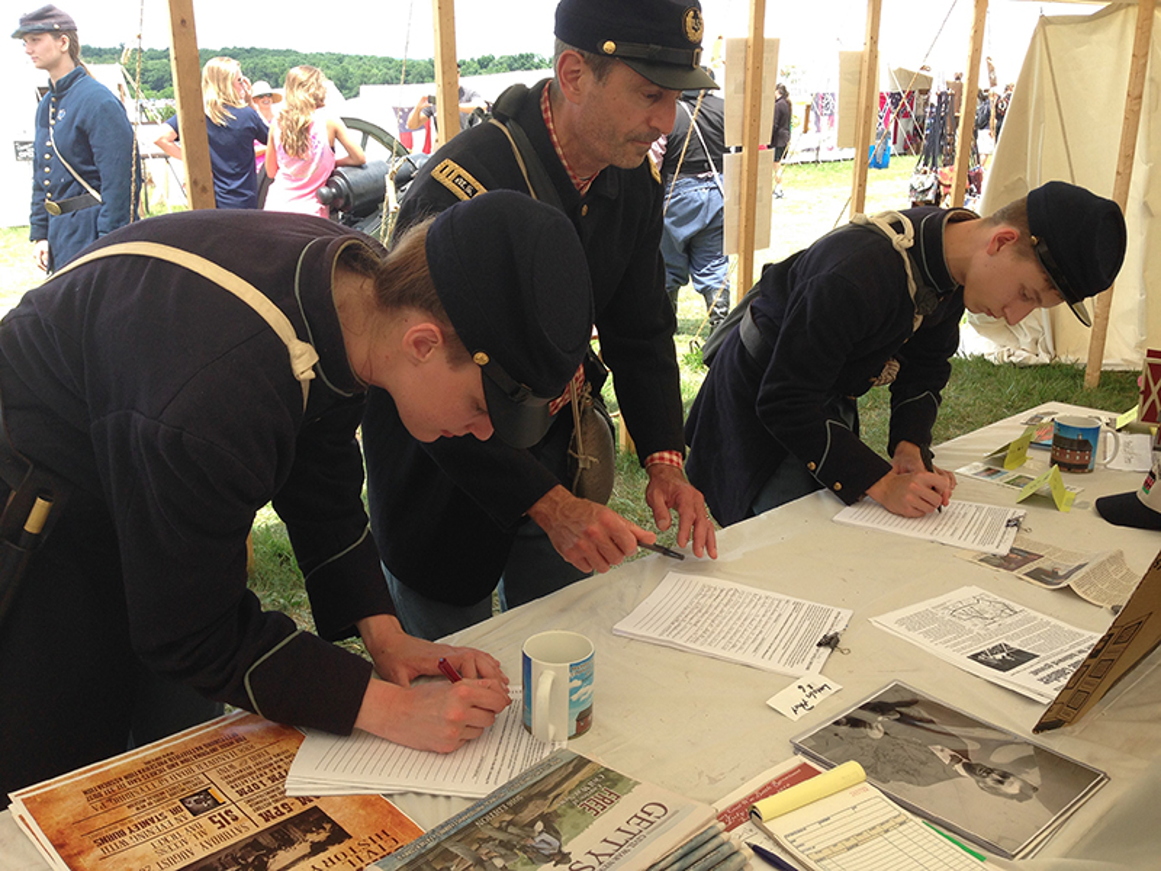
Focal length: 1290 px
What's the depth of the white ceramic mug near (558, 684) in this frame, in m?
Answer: 1.153 m
